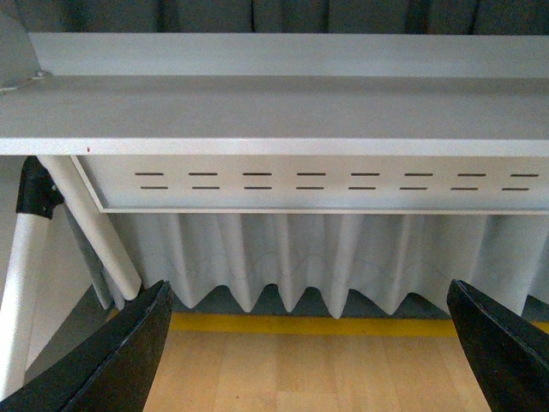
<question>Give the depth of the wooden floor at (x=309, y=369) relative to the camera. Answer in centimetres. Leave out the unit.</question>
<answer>73.4</answer>
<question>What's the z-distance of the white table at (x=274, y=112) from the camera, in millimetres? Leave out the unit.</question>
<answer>433</answer>
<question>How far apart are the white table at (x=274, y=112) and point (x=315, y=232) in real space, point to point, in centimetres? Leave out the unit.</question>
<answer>33.7</answer>
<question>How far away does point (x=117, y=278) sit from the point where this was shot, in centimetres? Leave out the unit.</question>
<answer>66.0</answer>
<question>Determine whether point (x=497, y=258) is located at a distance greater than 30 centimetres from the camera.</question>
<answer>yes</answer>
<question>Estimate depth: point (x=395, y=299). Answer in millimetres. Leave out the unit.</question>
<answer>749</answer>
